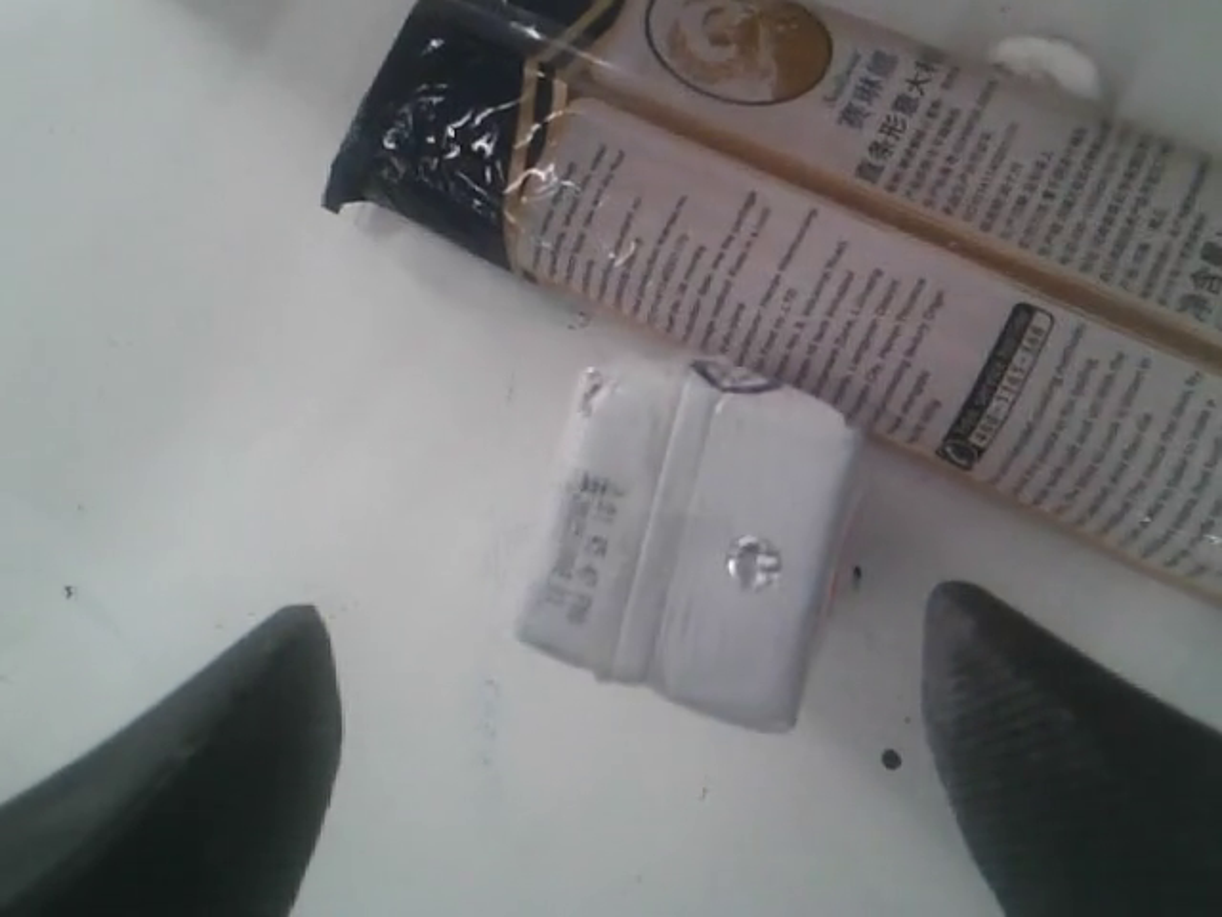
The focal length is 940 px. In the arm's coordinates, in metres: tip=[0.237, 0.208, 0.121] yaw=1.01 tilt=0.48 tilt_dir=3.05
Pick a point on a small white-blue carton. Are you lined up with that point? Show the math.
Small white-blue carton: at (690, 543)
Going straight down, the gripper lands at: (637, 664)
Error right in the image ≈ 0.007 m
Error up in the image ≈ 0.017 m
Image right, in the arm's axes = (cos(yaw), sin(yaw)) = (cos(1.01), sin(1.01)) = (0.532, 0.847)
Image up, in the arm's axes = (-sin(yaw), cos(yaw)) = (-0.847, 0.532)
Move = error right × image right + error up × image up = 0.007 × (0.532, 0.847) + 0.017 × (-0.847, 0.532) = (-0.011, 0.015) m
Target = tip + move = (0.237, 0.208) + (-0.011, 0.015) = (0.226, 0.223) m
Distance to move = √((-0.011)² + 0.015²) = 0.019 m
Lined up (within 0.02 m)? 0.019 < 0.02, so yes
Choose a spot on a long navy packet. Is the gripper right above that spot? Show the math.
Long navy packet: at (860, 289)
Going straight down, the gripper lands at: (637, 664)
Error right in the image ≈ 0.033 m
Error up in the image ≈ 0.067 m
Image right, in the arm's axes = (cos(yaw), sin(yaw)) = (cos(1.01), sin(1.01)) = (0.532, 0.847)
Image up, in the arm's axes = (-sin(yaw), cos(yaw)) = (-0.847, 0.532)
Move = error right × image right + error up × image up = 0.033 × (0.532, 0.847) + 0.067 × (-0.847, 0.532) = (-0.039, 0.064) m
Target = tip + move = (0.237, 0.208) + (-0.039, 0.064) = (0.198, 0.272) m
Distance to move = √((-0.039)² + 0.064²) = 0.075 m
Lined up (within 0.02 m)? 0.075 ≥ 0.02, so no
